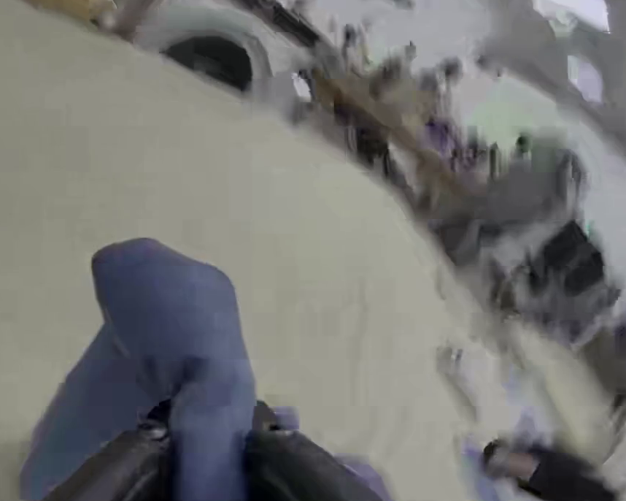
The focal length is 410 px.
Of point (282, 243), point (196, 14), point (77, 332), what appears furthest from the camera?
point (196, 14)

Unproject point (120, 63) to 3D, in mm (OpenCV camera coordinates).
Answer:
(-387, -394, 739)

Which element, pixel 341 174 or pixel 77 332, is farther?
pixel 341 174

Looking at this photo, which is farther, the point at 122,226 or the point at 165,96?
the point at 165,96

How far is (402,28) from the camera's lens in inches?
247.06

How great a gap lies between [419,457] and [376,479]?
0.347 feet

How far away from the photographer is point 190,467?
3.20 inches

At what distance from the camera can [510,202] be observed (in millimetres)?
1407

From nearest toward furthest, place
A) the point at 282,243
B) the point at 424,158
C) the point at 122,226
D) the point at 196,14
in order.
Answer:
the point at 122,226
the point at 282,243
the point at 196,14
the point at 424,158

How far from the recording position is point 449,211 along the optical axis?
1.512 meters

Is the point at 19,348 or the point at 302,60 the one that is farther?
the point at 302,60

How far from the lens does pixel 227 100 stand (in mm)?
1051

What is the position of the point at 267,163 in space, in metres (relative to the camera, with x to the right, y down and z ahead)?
(-0.092, -0.179, 0.848)

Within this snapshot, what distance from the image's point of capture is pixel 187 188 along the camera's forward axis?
54.0 cm

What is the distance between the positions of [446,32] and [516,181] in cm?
589.2

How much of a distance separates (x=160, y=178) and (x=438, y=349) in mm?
577

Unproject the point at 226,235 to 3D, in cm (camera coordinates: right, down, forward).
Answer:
(-11.0, -1.9, 52.6)

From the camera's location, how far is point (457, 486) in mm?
488

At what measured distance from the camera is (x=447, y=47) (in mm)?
6265

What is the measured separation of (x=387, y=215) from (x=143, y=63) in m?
0.807

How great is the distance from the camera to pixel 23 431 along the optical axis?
194mm

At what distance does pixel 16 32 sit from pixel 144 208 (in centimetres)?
45.9

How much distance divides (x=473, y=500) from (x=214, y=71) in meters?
1.360
